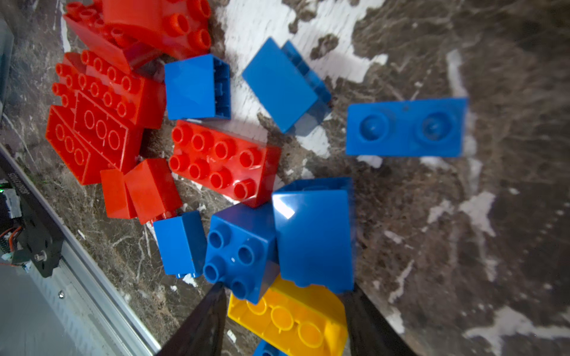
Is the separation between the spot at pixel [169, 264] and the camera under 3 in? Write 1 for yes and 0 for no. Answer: 0
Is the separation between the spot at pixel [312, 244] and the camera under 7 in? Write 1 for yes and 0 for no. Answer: 1
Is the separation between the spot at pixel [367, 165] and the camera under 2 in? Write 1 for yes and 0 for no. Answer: 0
